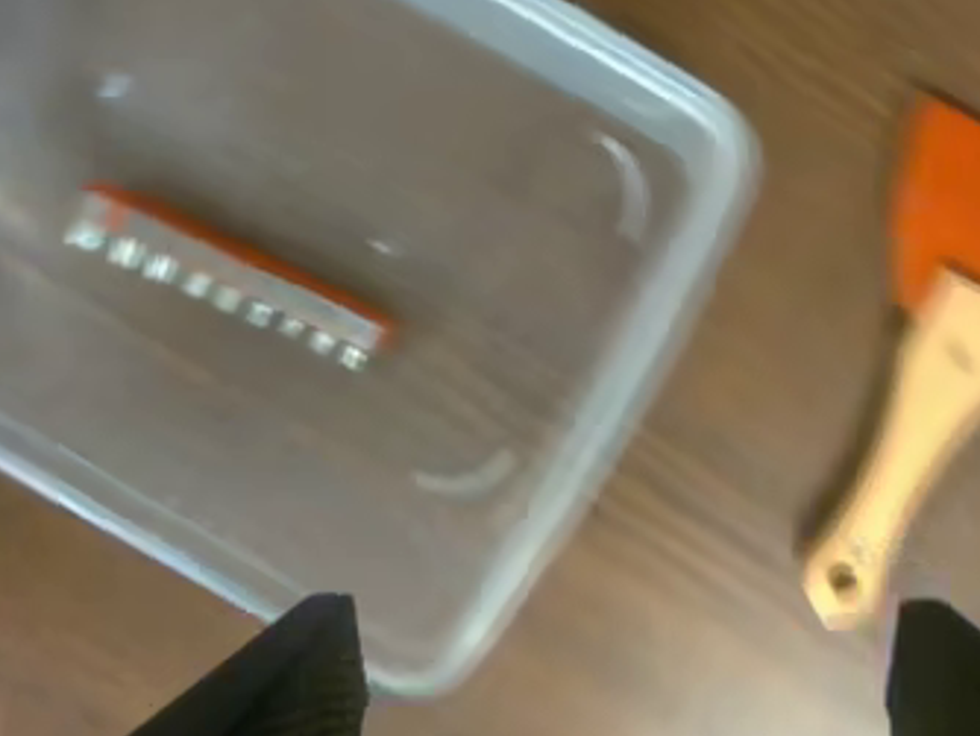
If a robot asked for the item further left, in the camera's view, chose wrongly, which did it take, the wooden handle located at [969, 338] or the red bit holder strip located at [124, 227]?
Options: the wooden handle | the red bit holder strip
the wooden handle
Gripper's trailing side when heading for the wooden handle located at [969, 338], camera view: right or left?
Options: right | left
left
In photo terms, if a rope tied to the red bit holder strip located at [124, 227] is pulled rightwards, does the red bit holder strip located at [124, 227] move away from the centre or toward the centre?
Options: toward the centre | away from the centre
toward the centre
